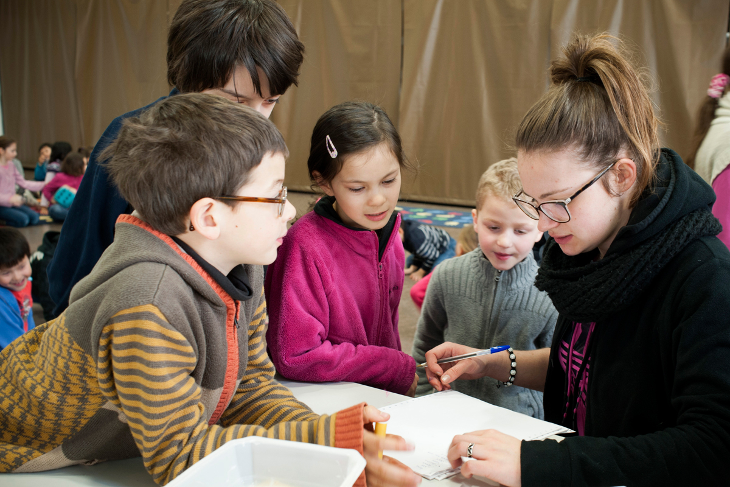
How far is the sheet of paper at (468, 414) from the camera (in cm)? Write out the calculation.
Edge pixels: (413, 471), (569, 429)
Real size ≈ 30.7 cm
Size in the image = √((569 - 413)² + (471 - 429)²) = 162 px
Focal length ≈ 560 px
Distance = focal length · real size / size in the image = 560 · 30.7 / 162 = 106.1 cm
